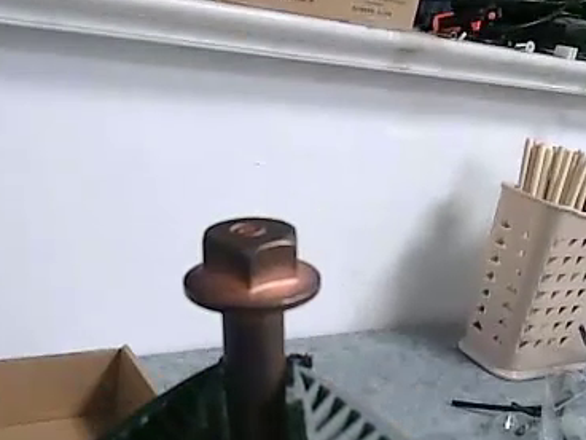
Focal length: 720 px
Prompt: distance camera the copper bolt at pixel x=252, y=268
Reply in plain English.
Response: Looks like 0.104 meters.

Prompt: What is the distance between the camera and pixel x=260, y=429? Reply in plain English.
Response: That's 0.117 meters.

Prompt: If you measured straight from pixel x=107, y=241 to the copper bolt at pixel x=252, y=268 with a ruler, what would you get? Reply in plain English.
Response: Roughly 0.429 meters.

